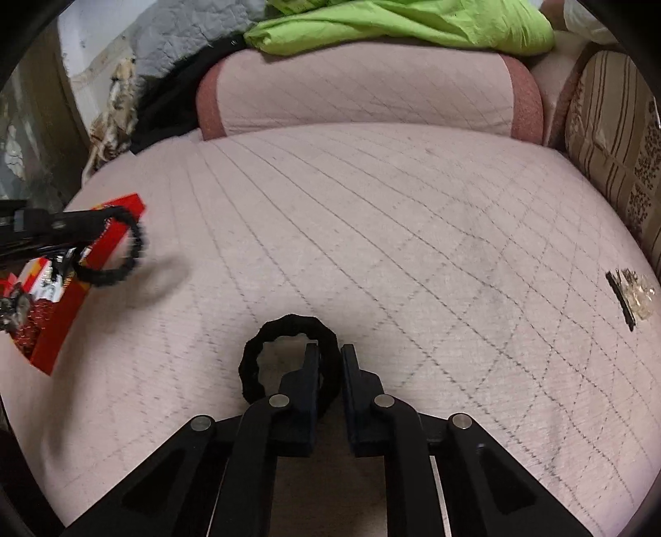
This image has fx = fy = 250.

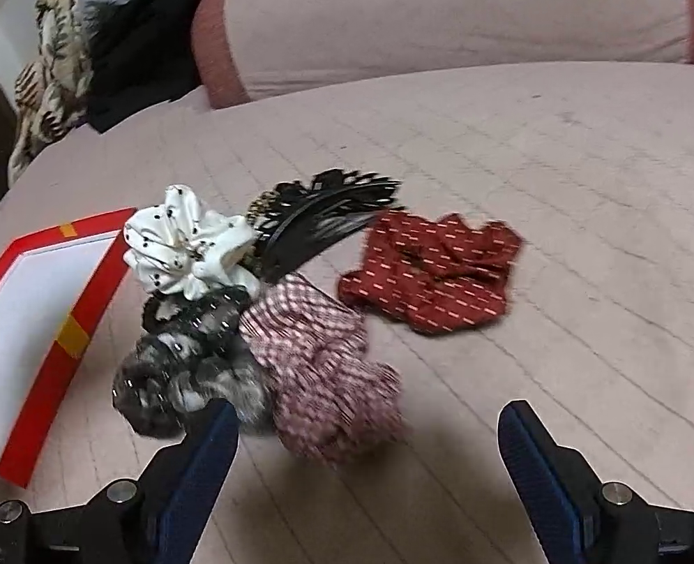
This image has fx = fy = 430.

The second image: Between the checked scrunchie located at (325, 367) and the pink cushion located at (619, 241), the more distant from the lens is the pink cushion.
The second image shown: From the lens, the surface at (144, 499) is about 7.1 centimetres away.
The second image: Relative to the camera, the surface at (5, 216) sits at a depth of 62.4 centimetres.
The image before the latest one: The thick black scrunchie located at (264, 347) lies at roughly 14.4 centimetres from the camera.
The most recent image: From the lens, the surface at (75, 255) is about 38.9 centimetres away.
